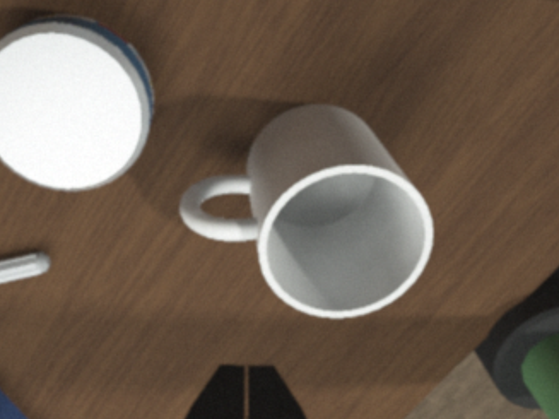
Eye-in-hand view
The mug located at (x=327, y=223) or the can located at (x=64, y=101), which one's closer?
The can
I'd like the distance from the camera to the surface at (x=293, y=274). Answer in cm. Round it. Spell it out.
Thirty centimetres
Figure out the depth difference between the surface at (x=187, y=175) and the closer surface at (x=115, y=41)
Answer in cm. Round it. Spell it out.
Six centimetres
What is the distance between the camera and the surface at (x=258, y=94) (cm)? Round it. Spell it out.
Thirty-three centimetres
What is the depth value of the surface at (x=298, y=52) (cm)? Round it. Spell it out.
Thirty-two centimetres
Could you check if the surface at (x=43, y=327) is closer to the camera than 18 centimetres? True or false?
False
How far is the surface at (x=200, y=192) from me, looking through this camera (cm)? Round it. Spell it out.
Thirty centimetres
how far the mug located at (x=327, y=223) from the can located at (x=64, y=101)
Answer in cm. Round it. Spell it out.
Seventeen centimetres
